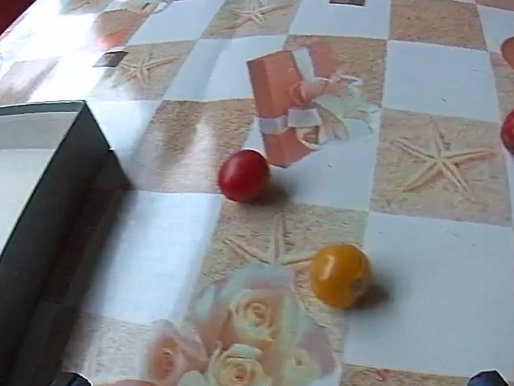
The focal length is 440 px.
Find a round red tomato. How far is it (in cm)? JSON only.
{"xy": [244, 176], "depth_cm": 18.2}
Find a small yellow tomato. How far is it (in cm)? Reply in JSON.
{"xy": [340, 275], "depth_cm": 15.1}
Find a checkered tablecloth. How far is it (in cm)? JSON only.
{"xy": [439, 63], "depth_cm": 22.8}
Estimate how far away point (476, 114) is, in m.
0.204
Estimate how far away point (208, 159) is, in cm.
21.3
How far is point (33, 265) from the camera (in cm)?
17.8
